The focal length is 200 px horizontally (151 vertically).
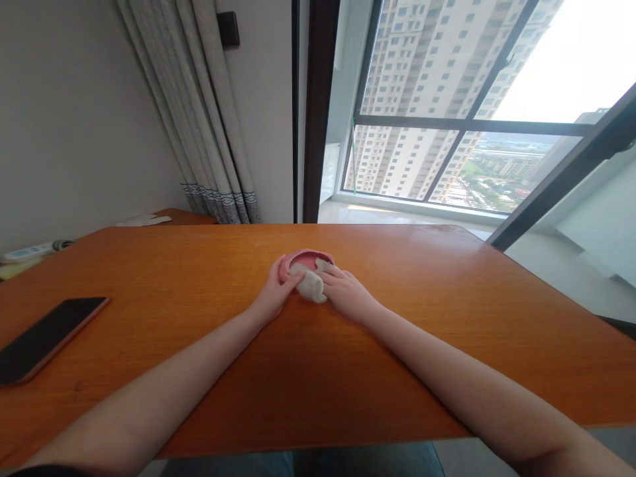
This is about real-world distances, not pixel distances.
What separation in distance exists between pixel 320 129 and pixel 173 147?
667 millimetres

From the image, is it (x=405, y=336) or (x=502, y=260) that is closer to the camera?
(x=405, y=336)

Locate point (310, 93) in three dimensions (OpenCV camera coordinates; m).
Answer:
(-0.029, -0.743, 0.780)

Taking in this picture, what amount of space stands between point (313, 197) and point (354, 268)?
74.6 cm

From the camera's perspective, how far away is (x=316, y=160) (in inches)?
38.44

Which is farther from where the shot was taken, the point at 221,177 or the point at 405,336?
the point at 221,177

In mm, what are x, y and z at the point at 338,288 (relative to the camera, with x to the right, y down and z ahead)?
(33, 107, 331)

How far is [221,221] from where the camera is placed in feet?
3.64

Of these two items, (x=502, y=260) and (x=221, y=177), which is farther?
(x=221, y=177)

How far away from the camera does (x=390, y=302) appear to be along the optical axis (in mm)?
422

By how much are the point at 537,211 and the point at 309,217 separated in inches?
39.98

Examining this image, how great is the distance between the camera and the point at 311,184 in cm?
107.5

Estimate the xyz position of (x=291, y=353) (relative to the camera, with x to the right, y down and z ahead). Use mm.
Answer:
(-39, 225, 306)

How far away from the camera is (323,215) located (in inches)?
116.42

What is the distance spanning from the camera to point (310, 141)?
915 millimetres

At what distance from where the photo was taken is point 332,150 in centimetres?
220.3

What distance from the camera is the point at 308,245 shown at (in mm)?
591

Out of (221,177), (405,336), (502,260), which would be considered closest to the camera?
(405,336)

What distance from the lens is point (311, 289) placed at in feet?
1.04

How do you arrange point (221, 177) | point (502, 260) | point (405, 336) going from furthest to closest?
point (221, 177), point (502, 260), point (405, 336)

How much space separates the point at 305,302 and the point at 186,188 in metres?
1.11

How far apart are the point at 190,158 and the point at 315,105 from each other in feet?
2.03

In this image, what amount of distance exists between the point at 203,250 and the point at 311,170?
29.00 inches
